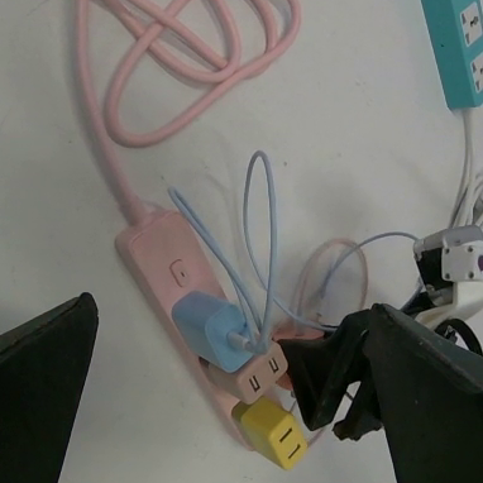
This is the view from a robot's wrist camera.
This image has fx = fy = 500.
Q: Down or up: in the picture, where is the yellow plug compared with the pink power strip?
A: Down
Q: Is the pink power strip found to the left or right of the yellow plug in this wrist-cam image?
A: Left
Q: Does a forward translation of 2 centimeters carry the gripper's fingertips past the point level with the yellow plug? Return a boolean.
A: False
